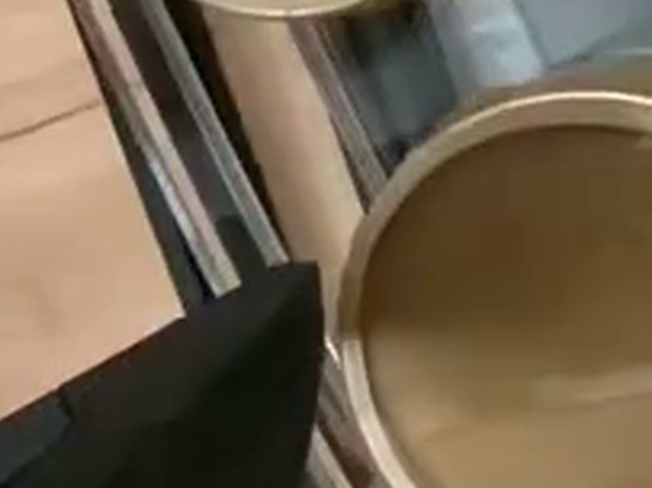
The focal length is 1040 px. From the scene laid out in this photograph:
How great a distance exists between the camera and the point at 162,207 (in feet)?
0.858

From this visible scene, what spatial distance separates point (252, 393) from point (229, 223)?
170mm

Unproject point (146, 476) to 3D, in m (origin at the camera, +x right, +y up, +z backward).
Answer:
(-0.011, -0.014, -0.071)

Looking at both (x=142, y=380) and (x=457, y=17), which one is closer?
(x=142, y=380)

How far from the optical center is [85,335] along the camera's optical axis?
29.8cm

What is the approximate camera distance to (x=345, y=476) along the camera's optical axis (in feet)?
0.863

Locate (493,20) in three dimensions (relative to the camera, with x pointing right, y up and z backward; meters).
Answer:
(0.037, 0.049, -0.223)

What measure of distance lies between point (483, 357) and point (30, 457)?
0.052 m

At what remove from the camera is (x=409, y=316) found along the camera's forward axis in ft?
0.367

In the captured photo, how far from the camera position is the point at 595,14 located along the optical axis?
0.691 feet

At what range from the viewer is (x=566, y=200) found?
0.100 metres

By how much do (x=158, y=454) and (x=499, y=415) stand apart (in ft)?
0.155

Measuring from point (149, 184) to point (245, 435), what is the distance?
0.180 metres

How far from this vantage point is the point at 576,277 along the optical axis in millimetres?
102

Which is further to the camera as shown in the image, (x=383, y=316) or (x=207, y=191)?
(x=207, y=191)

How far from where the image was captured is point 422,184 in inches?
4.22

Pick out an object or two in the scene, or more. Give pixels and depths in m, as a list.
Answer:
- tan-lidded jar (621, 354): 0.103 m

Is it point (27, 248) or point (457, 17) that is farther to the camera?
point (27, 248)
